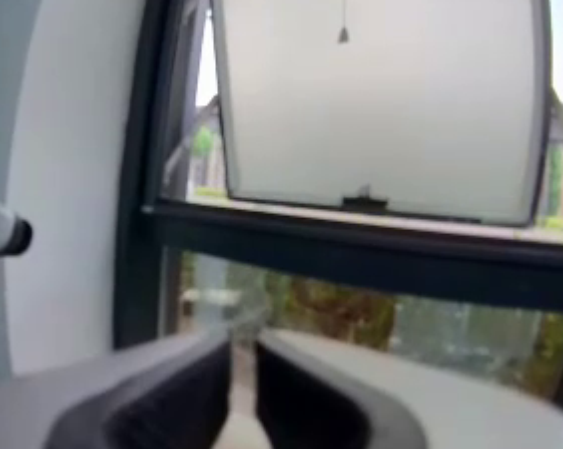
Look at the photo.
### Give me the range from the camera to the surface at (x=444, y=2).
52.6cm.

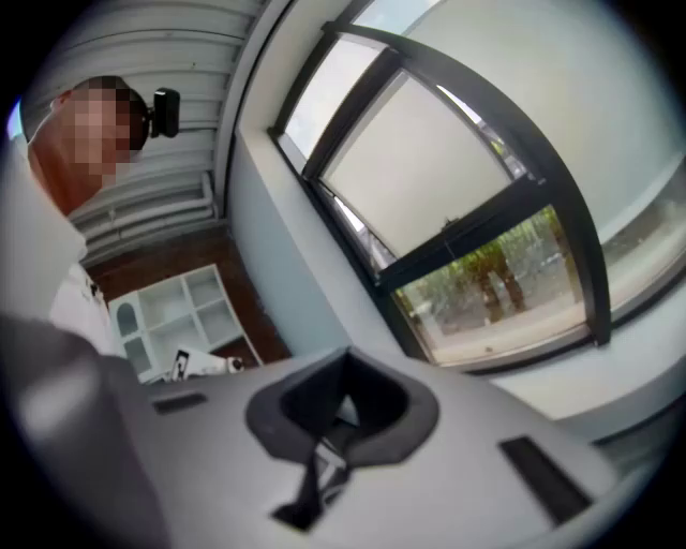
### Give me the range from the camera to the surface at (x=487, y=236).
45.4cm.

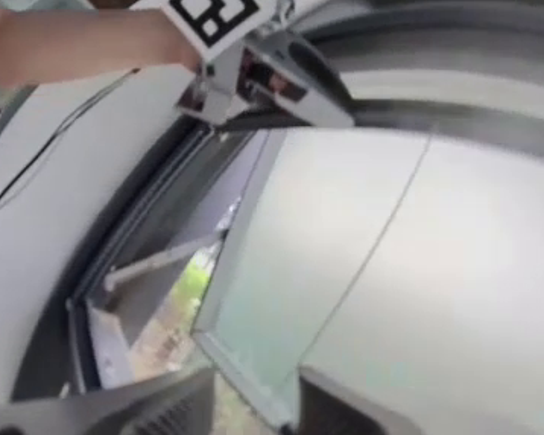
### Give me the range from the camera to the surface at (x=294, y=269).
45.5cm.

